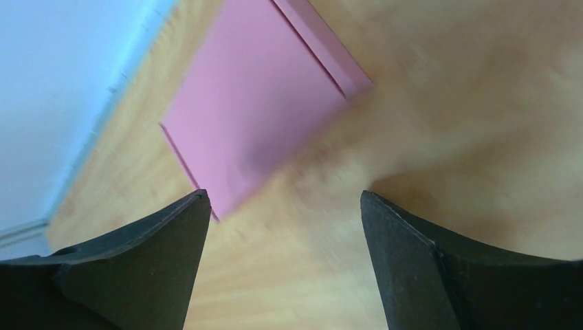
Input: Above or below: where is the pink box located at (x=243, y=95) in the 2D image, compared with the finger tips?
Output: In the 2D image, the pink box located at (x=243, y=95) is above the finger tips.
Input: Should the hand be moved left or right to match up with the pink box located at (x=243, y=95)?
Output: That's left.
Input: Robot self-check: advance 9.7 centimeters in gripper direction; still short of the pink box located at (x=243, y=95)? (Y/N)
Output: N.
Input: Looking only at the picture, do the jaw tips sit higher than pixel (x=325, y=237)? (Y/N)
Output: Y.
